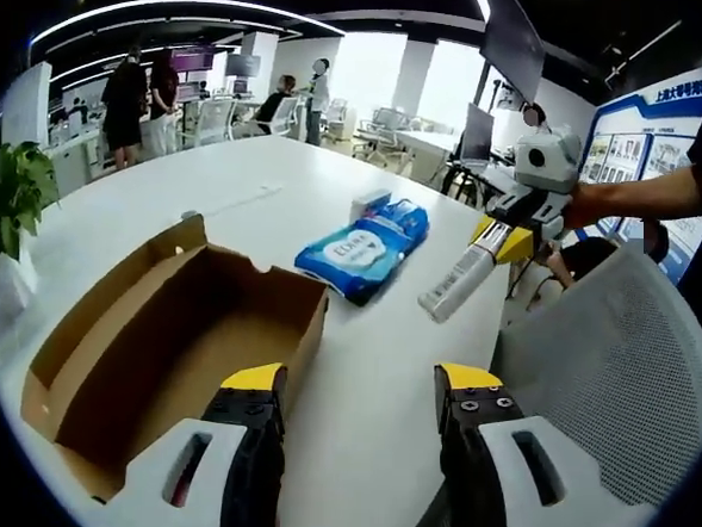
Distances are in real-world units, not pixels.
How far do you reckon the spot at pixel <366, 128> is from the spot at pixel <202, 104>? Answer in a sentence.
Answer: A string stretched from the spot at pixel <366, 128> to the spot at pixel <202, 104> would measure 3.09m.
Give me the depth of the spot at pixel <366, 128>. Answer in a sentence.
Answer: From the viewpoint of this photo, the spot at pixel <366, 128> is 4.08m away.
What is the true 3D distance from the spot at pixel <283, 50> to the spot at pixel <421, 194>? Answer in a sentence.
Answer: The actual distance between the spot at pixel <283, 50> and the spot at pixel <421, 194> is close to 6.69m.
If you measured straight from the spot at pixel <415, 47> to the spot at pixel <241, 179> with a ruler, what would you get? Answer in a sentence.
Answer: Measured point to point, the spot at pixel <415, 47> and the spot at pixel <241, 179> are 5.12m apart.
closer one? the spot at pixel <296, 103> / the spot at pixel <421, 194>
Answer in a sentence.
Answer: In this photo, of the spot at pixel <296, 103> and the spot at pixel <421, 194>, the one closer to the camera is the spot at pixel <421, 194>.
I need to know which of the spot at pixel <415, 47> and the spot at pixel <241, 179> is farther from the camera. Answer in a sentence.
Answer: From the camera's viewpoint, the farther of the spot at pixel <415, 47> and the spot at pixel <241, 179> is the spot at pixel <415, 47>.
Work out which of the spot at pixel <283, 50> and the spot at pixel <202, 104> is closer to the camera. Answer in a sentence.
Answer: Of the spot at pixel <283, 50> and the spot at pixel <202, 104>, the lower depth value goes to the spot at pixel <202, 104>.
